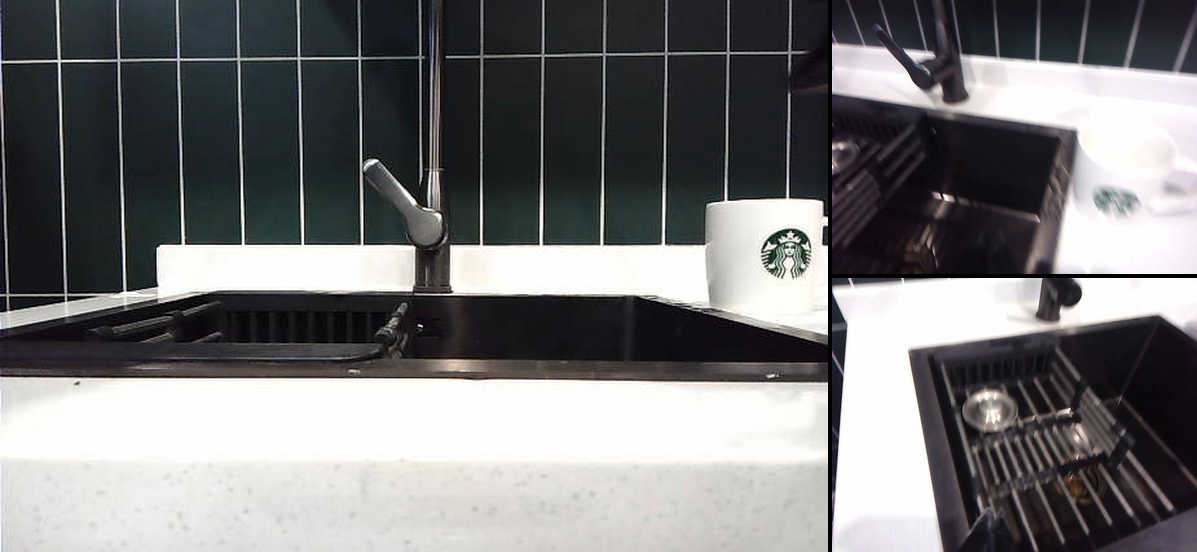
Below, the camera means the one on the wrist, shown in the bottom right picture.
Looking at the basin rack at (1043,449) and pixel (1166,461), the camera sits closer to the basin rack at (1043,449).
Looking at pixel (1181,431) and pixel (895,431), the camera sits closer to pixel (895,431).
Looking at pixel (889,482) and pixel (968,345), the camera sits closer to pixel (889,482).
Looking at pixel (1089,383) and pixel (929,341), the camera sits closer to pixel (929,341).
